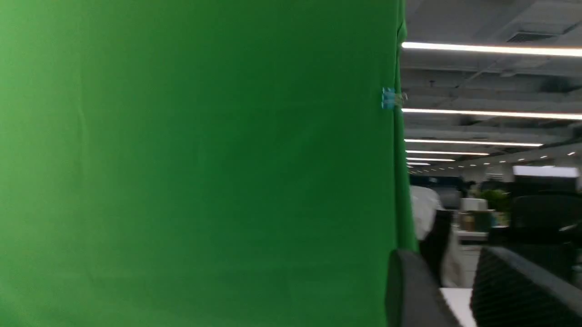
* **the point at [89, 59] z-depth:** 68.8 centimetres
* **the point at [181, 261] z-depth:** 68.1 centimetres
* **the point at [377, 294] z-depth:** 67.8 centimetres
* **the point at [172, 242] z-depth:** 68.2 centimetres
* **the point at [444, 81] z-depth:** 576.8 centimetres
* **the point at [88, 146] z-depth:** 68.6 centimetres
